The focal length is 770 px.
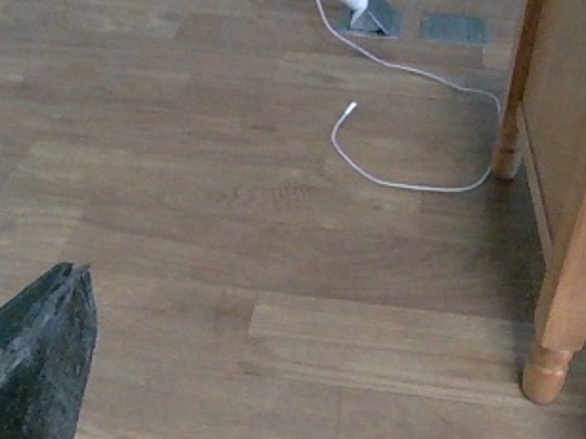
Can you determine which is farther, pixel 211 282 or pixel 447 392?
pixel 211 282

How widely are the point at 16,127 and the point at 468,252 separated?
26.06 inches

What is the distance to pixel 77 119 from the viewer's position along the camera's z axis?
44.44 inches

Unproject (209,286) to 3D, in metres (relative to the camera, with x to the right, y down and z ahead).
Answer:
(-0.093, 0.073, 0.873)

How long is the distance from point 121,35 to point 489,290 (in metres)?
0.81

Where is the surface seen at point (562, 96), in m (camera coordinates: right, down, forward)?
(0.243, -0.111, 0.673)

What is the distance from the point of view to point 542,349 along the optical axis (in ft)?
2.29

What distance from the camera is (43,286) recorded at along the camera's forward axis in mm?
90

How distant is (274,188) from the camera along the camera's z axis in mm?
1012

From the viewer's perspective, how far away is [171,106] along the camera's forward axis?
1.16 m

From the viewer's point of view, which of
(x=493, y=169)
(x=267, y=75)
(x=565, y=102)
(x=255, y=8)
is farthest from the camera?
(x=255, y=8)

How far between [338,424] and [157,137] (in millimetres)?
532

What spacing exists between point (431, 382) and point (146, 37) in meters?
0.84

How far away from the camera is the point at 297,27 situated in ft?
4.51

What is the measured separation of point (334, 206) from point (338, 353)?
24.2 centimetres

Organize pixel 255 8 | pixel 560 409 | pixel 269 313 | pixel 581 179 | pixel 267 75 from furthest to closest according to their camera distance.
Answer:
pixel 255 8 > pixel 267 75 > pixel 269 313 > pixel 560 409 > pixel 581 179

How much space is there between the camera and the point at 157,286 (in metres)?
0.87

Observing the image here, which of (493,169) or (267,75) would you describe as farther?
(267,75)

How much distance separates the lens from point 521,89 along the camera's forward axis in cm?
92.0

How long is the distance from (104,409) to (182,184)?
0.35m

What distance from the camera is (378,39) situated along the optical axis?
1.35 meters

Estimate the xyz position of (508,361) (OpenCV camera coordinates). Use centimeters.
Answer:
(22.0, 14.3, 78.8)

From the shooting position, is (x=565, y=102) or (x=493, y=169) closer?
(x=565, y=102)
